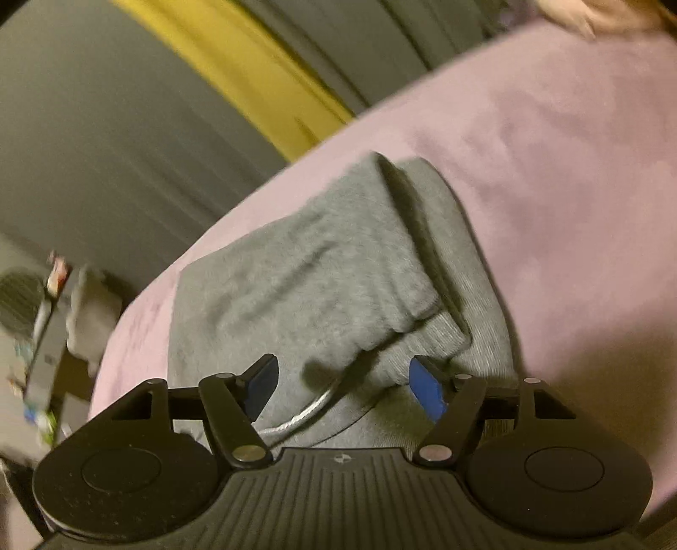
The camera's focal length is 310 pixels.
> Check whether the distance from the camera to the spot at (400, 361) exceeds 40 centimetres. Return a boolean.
False
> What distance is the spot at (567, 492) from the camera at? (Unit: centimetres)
3.9 centimetres
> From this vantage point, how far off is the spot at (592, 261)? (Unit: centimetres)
16.4 centimetres
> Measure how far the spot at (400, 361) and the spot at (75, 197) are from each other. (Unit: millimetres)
1738 millimetres
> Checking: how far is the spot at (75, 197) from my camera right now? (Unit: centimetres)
112.4 centimetres
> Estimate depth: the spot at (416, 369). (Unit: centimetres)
11.9 centimetres
